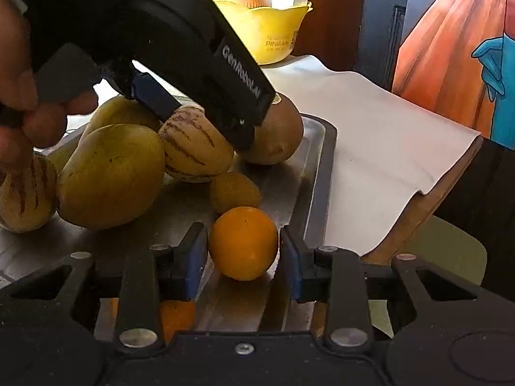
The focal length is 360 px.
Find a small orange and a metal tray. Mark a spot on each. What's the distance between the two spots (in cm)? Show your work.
Small orange: pixel (244, 236), depth ≈ 13.2 cm
Metal tray: pixel (294, 188), depth ≈ 24.4 cm
Difference in the image plane ≈ 3.5 cm
Depth difference = 24.4 - 13.2 = 11.2 cm
Straight-line distance = √(difference in the image plane² + depth difference²) = √(3.5² + 11.2²) = 11.7 cm
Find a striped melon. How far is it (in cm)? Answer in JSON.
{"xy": [22, 206], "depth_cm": 16.0}
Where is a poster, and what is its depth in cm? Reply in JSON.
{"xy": [513, 47], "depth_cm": 52.6}
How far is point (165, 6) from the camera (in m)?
0.109
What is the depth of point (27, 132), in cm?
11.3
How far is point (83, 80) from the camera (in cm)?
14.2
